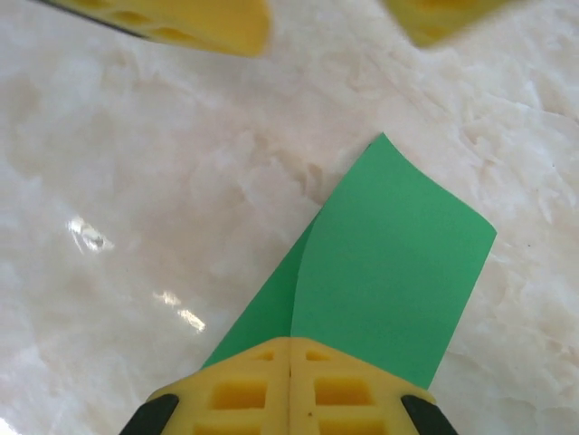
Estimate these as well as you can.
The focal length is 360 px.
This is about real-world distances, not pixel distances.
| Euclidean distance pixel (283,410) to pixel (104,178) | 16 cm |
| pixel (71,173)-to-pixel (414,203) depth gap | 4 cm |
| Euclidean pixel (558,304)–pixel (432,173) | 11 cm |
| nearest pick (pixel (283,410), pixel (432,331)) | pixel (283,410) |
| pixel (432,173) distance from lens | 23 cm |
